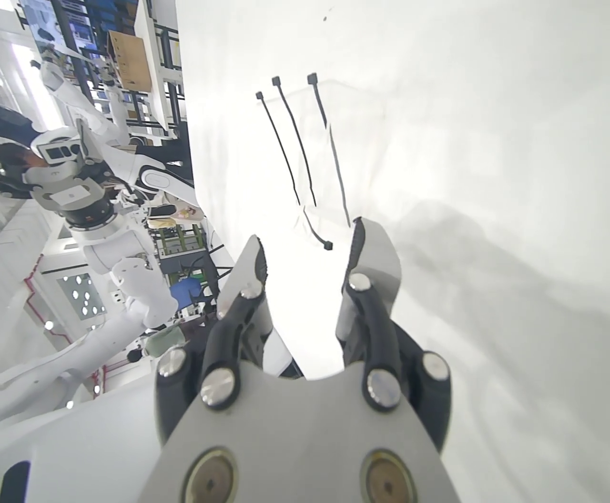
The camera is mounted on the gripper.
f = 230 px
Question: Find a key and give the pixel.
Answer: Not in the image.

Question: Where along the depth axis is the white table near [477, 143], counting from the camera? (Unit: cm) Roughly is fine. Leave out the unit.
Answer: 10

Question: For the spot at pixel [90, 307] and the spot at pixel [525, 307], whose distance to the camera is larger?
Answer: spot at pixel [90, 307]

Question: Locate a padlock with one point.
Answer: Not visible.

